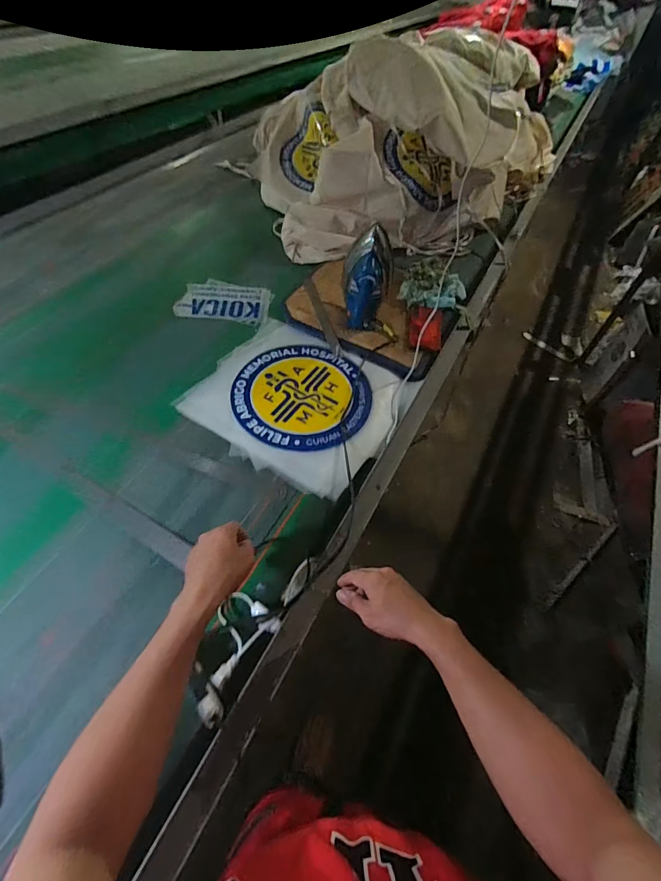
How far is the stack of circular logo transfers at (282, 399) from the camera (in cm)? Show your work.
Edges: (219, 362), (381, 447)
True span across the view ≈ 39.2 cm
Span in the image = √((381 − 219)² + (447 − 362)²) = 183 px
Focal length ≈ 410 px
Distance = focal length × true span ÷ span in the image = 410 × 39.2 ÷ 183 = 87.8 cm
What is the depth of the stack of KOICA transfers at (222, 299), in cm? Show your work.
Edges: (175, 302), (268, 312)
True span across the view ≈ 24.3 cm
Span in the image = √((268 − 175)² + (312 − 302)²) = 94 px
Distance = focal length × true span ÷ span in the image = 410 × 24.3 ÷ 94 = 106.0 cm
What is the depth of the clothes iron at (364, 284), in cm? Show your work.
Edges: (374, 224), (364, 331)
True span across the view ≈ 24.0 cm
Span in the image = √((374 − 364)² + (331 − 224)²) = 107 px
Distance = focal length × true span ÷ span in the image = 410 × 24.0 ÷ 107 = 92.0 cm
